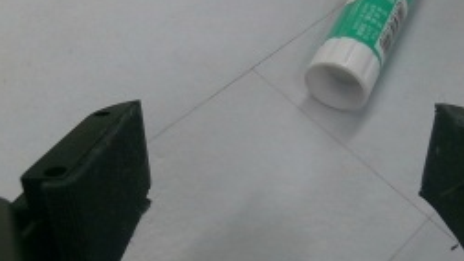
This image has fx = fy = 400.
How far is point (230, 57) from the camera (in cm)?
17.4
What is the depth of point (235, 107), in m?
0.16
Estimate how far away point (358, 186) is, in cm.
14.4
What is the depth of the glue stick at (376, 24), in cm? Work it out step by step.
True size: about 2.5 cm
Opposite edges: (343, 8), (399, 36)
Size in pixels = sqrt((399 - 343)^2 + (36 - 8)^2) = 63 px
Distance from the camera = focal length * true size / size in pixels = 400 * 2.5 / 63 = 15.9 cm
